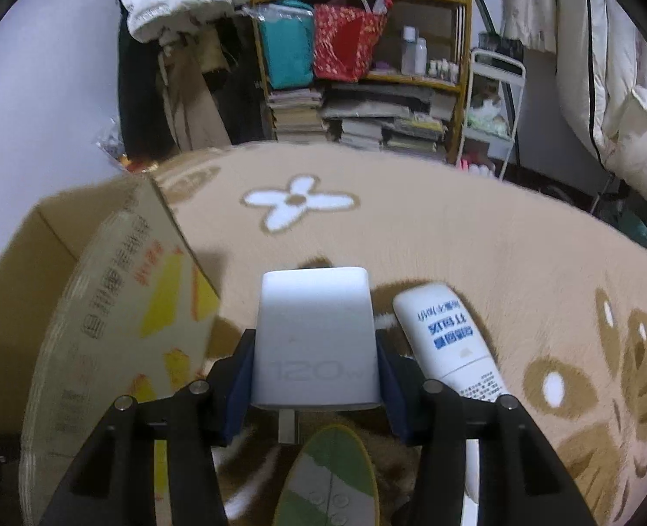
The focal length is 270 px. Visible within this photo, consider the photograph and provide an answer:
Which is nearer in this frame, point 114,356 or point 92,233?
point 114,356

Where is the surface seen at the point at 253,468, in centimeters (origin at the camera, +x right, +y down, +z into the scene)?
(-3.9, 11.6, 11.5)

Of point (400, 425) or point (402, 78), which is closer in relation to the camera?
point (400, 425)

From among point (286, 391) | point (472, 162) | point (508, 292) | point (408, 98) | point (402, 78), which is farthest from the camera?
point (472, 162)

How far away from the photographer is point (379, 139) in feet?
2.913

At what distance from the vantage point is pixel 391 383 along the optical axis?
84mm

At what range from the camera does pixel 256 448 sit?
123 millimetres

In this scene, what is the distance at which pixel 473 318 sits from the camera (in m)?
0.165

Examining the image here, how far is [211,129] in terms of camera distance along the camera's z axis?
0.841 m

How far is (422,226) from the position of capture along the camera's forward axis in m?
0.226

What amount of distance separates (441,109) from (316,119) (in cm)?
45.3

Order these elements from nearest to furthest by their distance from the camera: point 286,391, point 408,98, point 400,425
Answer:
point 400,425
point 286,391
point 408,98

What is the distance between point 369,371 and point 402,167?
26.6 centimetres

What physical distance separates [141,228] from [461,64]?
0.968 meters

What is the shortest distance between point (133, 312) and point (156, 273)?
0.078 ft

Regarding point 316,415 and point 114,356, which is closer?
point 114,356

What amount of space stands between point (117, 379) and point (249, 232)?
172mm

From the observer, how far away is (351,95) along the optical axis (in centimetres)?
83.3

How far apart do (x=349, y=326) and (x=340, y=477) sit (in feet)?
0.278

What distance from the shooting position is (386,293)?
7.19 inches

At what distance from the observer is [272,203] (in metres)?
0.257

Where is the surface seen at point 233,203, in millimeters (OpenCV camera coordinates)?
(-94, -63, 264)

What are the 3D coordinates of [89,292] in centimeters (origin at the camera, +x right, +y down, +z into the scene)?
(-8.3, 1.0, 6.7)
